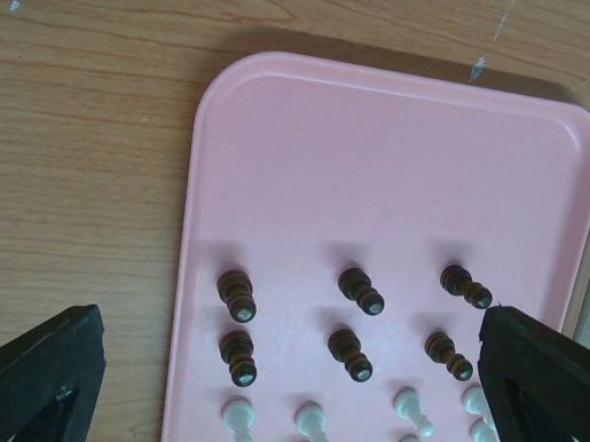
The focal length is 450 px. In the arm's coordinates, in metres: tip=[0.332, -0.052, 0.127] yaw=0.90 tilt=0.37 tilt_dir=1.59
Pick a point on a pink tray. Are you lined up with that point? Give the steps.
Pink tray: pixel (385, 149)
Spot straight below the gripper: (220, 202)
Offset right in the picture: about 0.080 m
Offset up in the picture: about 0.020 m
Picture right, in the arm's axes = (cos(yaw), sin(yaw)) = (cos(0.90), sin(0.90)) = (0.622, 0.783)
Picture up, in the arm's axes = (-sin(yaw), cos(yaw)) = (-0.783, 0.622)
Move = offset right * picture right + offset up * picture up = 0.080 * (0.622, 0.783) + 0.020 * (-0.783, 0.622) = (0.034, 0.075) m
Goal = tip + move = (0.332, -0.052) + (0.034, 0.075) = (0.366, 0.023) m
Distance to move = sqrt(0.034^2 + 0.075^2) = 0.082 m
Lined up (within 0.02 m)? 0.082 >= 0.02, so no
